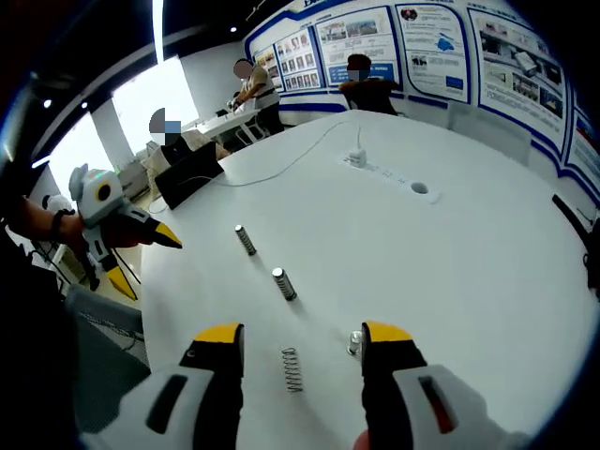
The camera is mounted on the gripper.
Work out whether point (193,98) or point (314,207) is the more distant one.

point (193,98)

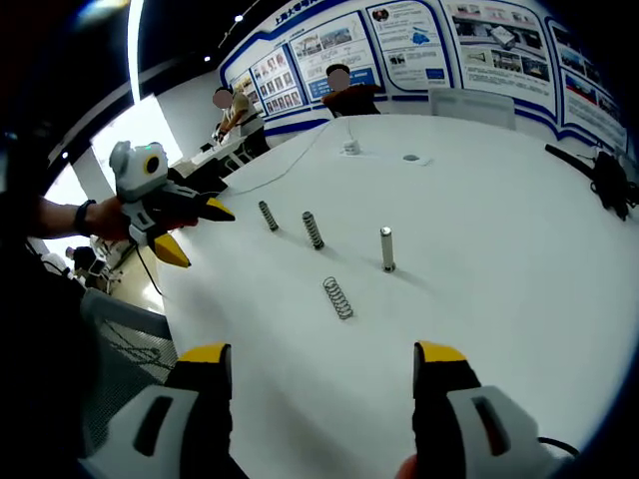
Work out whether point (301,281) or point (269,352) is the more distant one.

point (301,281)

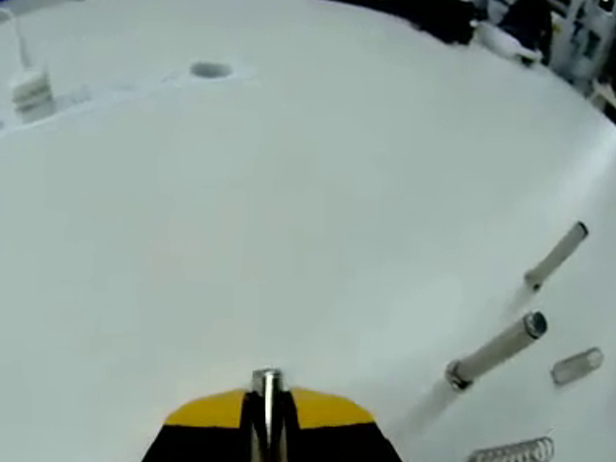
Work out whether point (322,226) or point (427,327) is the more distant one.

point (322,226)

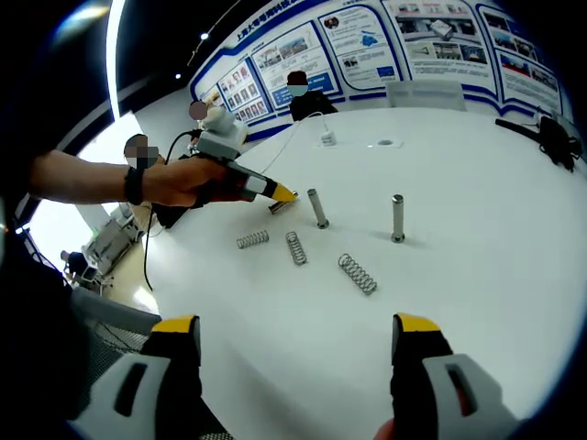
Work out whether point (335,125) or point (367,214) is the more distant one.

point (335,125)

